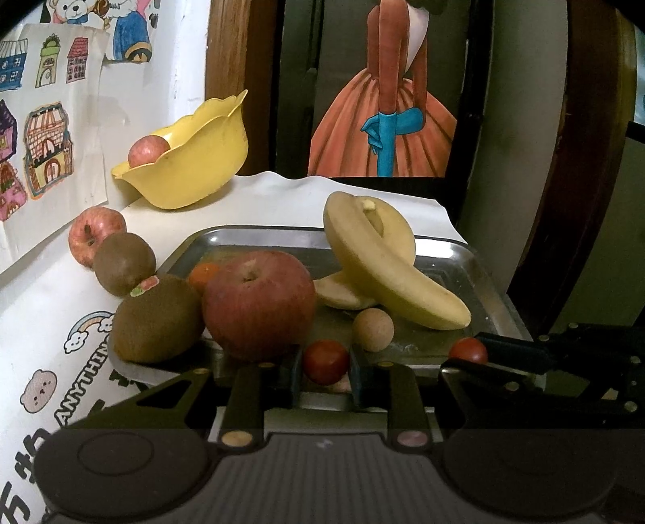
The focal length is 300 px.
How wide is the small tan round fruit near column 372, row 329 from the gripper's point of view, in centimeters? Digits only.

2.6

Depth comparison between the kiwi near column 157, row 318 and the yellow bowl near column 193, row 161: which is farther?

yellow bowl

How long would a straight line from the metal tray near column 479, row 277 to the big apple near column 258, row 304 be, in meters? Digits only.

0.213

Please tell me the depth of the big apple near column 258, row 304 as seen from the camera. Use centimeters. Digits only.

14.9

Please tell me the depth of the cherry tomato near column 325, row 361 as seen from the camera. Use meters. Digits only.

0.147

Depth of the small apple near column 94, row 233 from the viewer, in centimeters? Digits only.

21.5

